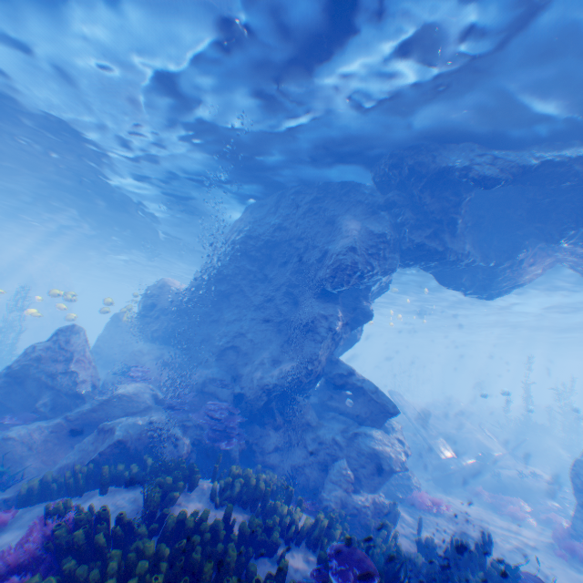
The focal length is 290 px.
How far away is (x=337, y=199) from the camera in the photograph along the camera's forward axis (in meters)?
12.5

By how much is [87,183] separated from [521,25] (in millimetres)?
18831

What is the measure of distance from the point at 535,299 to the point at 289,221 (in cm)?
2272

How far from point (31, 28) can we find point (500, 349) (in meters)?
70.2

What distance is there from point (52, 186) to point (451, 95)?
20.5 m

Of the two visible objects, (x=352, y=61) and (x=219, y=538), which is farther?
(x=352, y=61)

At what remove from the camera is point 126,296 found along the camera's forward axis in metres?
66.4

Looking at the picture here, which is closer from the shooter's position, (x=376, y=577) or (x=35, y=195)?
(x=376, y=577)

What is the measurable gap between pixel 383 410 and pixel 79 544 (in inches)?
378

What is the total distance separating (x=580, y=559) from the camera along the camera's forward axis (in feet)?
33.3

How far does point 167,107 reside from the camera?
9859 millimetres

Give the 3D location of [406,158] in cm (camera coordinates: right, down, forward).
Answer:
(396, -455, 1002)

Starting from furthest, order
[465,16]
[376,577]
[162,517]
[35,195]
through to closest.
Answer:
1. [35,195]
2. [465,16]
3. [162,517]
4. [376,577]

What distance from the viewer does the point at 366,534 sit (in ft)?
27.3

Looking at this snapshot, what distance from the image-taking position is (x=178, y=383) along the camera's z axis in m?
13.4

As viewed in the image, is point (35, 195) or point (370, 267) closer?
point (370, 267)

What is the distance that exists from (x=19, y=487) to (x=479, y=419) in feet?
142

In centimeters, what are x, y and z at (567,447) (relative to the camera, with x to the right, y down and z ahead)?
(2408, 1365, 2547)

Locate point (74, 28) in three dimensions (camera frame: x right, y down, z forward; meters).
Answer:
(-5.73, -6.93, 7.69)

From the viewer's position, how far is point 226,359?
13211mm

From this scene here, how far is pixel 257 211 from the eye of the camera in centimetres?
1413

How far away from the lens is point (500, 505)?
15234 mm

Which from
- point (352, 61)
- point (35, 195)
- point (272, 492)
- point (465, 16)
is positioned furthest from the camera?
point (35, 195)
